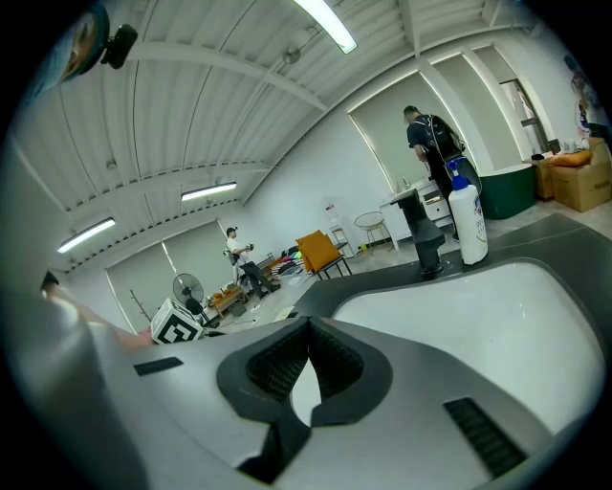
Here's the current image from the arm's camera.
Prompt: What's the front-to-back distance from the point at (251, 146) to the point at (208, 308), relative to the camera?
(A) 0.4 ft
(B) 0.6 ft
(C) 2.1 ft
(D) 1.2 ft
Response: C

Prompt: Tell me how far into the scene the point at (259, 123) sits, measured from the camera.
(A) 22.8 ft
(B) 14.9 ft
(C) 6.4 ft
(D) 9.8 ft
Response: C

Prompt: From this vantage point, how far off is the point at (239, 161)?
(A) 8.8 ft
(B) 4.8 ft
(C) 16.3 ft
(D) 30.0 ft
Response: A

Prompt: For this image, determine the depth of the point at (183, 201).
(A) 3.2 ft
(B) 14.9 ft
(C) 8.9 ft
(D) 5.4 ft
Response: C

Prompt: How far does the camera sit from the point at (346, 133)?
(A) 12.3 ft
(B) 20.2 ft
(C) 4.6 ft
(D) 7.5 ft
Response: D

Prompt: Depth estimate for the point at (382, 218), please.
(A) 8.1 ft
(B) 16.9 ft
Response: A

